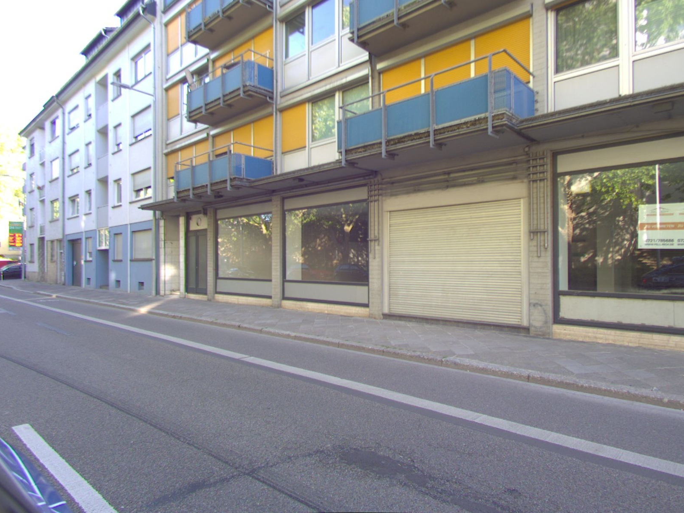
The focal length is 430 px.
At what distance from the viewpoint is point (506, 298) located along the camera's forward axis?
8.30 metres

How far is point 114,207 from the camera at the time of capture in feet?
76.1

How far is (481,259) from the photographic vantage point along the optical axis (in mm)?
8683

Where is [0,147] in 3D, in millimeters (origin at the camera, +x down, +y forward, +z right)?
(-18609, 77804, -60010)

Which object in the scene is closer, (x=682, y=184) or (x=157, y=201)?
(x=682, y=184)

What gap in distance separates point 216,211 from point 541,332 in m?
12.1

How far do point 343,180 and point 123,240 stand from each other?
1560 cm

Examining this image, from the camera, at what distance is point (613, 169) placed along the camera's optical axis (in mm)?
7150

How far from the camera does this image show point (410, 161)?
9.45 meters

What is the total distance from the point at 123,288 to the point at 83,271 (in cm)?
666

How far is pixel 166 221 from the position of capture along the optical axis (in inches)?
743

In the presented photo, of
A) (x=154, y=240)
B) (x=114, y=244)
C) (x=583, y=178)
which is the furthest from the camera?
(x=114, y=244)

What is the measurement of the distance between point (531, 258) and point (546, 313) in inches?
40.3

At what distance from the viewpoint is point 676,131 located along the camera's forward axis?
6375 mm

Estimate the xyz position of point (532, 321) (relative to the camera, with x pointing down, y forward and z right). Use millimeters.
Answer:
(1201, 7920, 3602)

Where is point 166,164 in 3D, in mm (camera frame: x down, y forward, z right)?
(-3897, 18919, -7620)

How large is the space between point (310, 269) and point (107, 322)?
900 cm

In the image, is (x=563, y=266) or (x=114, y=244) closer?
(x=563, y=266)

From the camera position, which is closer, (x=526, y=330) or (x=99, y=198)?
(x=526, y=330)

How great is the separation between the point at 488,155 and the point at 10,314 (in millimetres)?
15449

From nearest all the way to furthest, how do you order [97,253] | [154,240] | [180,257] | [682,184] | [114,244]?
[682,184], [180,257], [154,240], [114,244], [97,253]

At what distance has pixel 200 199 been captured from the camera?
568 inches

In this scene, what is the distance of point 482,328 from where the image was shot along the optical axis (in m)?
8.58
